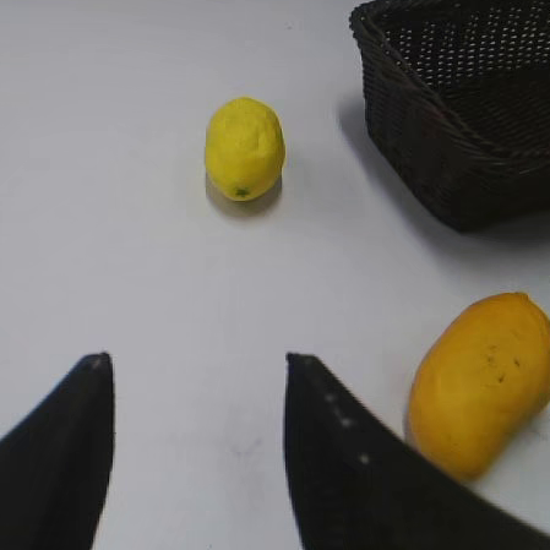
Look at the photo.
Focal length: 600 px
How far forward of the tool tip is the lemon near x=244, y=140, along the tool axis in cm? 29.9 centimetres
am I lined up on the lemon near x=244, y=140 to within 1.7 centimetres no
